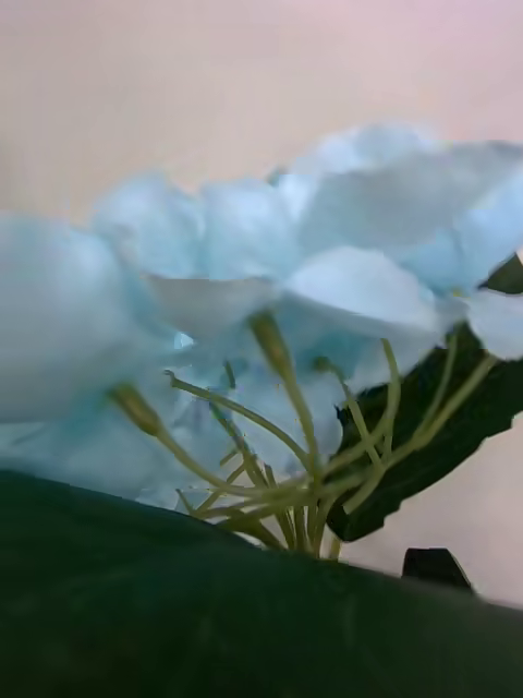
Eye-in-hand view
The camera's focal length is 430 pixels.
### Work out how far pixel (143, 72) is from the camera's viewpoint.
147 millimetres.

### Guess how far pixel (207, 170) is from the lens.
151 millimetres.

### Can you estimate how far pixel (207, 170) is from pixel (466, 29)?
96 millimetres.

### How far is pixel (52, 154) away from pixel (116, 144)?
23 millimetres.

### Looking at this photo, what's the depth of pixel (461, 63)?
139 millimetres.

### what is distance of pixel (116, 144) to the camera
152 millimetres.

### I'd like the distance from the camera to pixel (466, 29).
138 millimetres.

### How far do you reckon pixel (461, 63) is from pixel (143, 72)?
107 millimetres.

